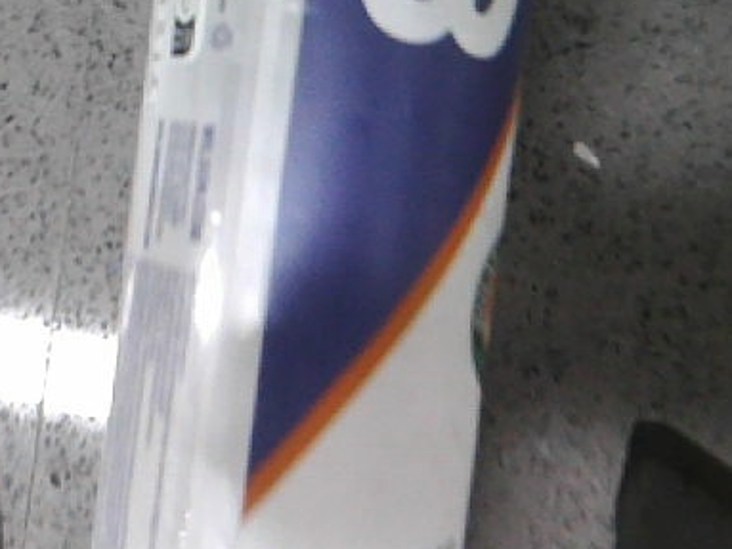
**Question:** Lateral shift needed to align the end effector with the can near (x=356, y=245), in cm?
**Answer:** right: 0.5 cm

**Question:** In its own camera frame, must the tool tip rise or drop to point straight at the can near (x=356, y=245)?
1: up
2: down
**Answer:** 1

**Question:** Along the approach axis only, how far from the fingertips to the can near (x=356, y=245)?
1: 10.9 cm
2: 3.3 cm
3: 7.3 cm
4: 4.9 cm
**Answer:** 4

